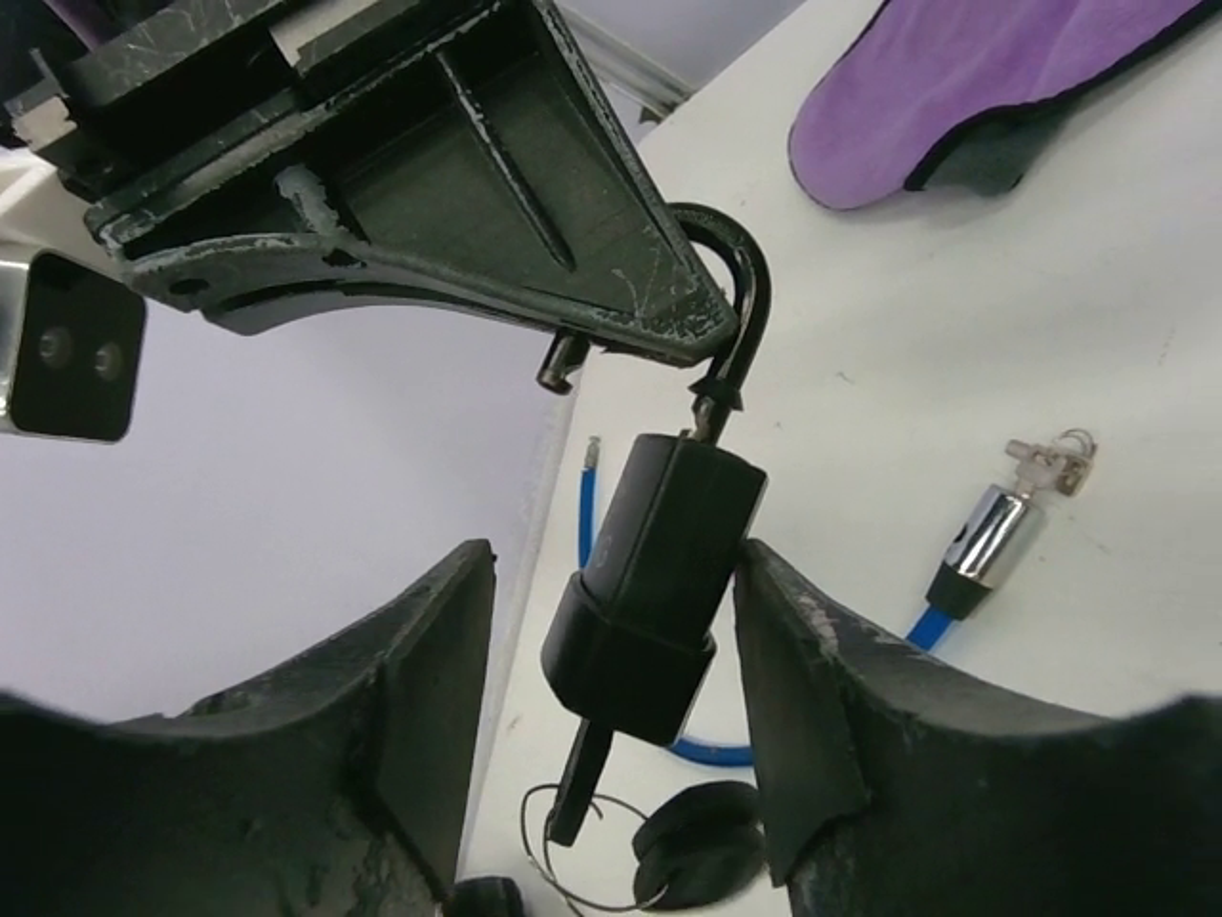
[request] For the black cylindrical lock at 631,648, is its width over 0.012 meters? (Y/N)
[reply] Y
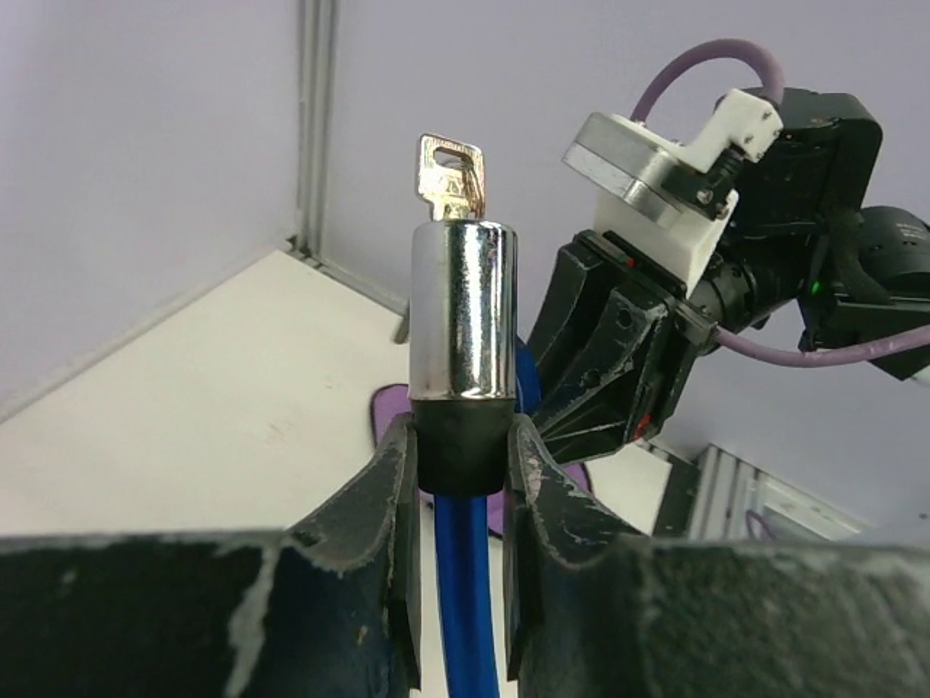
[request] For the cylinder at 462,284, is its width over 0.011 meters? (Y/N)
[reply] Y
